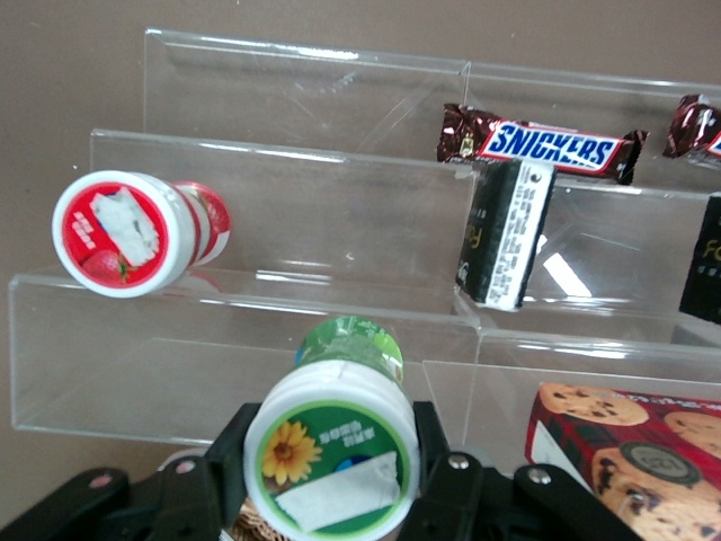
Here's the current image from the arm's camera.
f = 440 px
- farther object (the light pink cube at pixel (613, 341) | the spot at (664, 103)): Not in this picture.
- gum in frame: True.
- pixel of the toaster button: Toaster button not visible.
